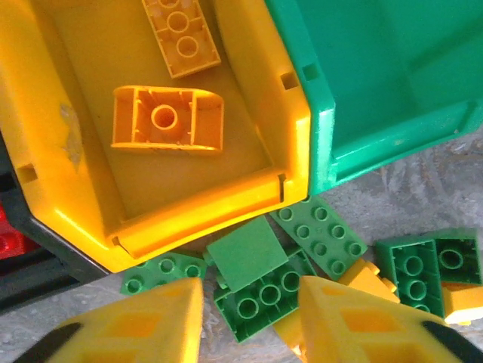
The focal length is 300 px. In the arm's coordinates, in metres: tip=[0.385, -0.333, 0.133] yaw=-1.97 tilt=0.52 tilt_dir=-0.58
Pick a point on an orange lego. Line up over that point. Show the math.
Orange lego: pixel (178, 23)
Spot straight below the gripper: (235, 251)
Gap right in the picture ~ -0.035 m
Gap up in the picture ~ 0.139 m
Picture right, in the arm's axes = (cos(yaw), sin(yaw)) = (cos(-1.97), sin(-1.97)) = (-0.389, -0.921)
Picture up, in the arm's axes = (-sin(yaw), cos(yaw)) = (0.921, -0.389)
Move = gap right * picture right + gap up * picture up = -0.035 * (-0.389, -0.921) + 0.139 * (0.921, -0.389) = (0.142, -0.022) m
New position = tip + move = (0.385, -0.333) + (0.142, -0.022) = (0.527, -0.355) m
Length of the move = sqrt(0.142**2 + (-0.022)**2) = 0.144 m
Lined up before moving (within 0.02 m)? 0.144 >= 0.02, so no
